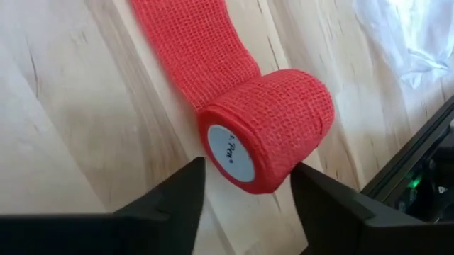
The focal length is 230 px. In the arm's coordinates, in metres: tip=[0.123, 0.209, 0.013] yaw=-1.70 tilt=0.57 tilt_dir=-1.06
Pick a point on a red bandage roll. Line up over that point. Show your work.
Red bandage roll: at (265, 114)
Spot straight below the gripper: (250, 167)
Offset right in the picture ≈ -0.007 m (measured parallel to the ground, though from here the point appears right of the landing spot)
Offset up in the picture ≈ 0.024 m
Picture right, in the arm's axes = (cos(yaw), sin(yaw)) = (cos(-1.70), sin(-1.70)) = (-0.129, -0.992)
Picture up, in the arm's axes = (-sin(yaw), cos(yaw)) = (0.992, -0.129)
Move = offset right × picture right + offset up × picture up = -0.007 × (-0.129, -0.992) + 0.024 × (0.992, -0.129) = (0.025, 0.004) m
Target = tip + move = (0.123, 0.209) + (0.025, 0.004) = (0.148, 0.213) m
Distance to move = √(0.025² + 0.004²) = 0.025 m
Lined up to begin with (within 0.02 m)? 0.025 ≥ 0.02, so no
